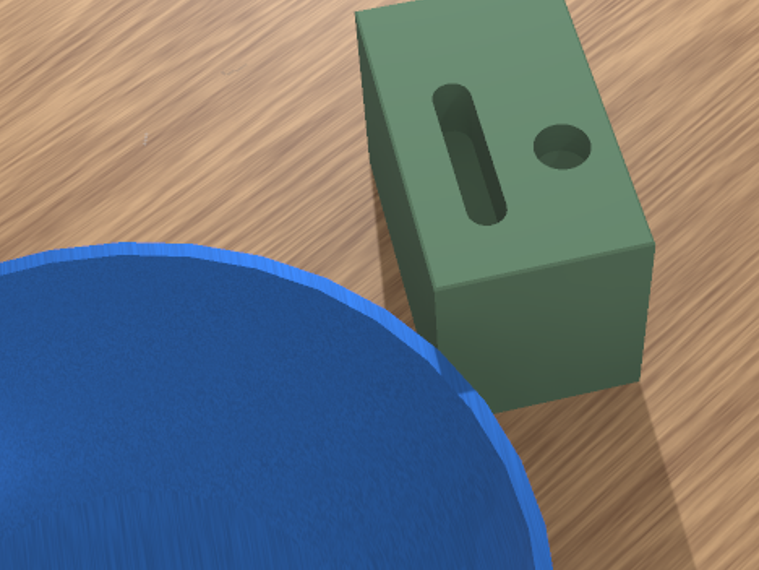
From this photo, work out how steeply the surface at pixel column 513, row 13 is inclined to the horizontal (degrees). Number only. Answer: 0
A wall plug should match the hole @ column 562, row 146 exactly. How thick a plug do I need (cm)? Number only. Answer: 1.1
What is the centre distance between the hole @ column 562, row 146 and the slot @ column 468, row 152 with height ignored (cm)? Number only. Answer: 1.8
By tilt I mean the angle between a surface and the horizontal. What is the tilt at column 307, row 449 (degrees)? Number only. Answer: 39
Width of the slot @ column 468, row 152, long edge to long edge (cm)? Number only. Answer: 0.8
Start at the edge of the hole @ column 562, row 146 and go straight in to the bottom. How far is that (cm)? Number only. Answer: 0.8
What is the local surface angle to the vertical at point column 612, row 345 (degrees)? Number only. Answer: 0
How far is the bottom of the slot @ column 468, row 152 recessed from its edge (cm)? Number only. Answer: 1.5
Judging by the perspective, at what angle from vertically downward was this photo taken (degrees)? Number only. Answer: 35
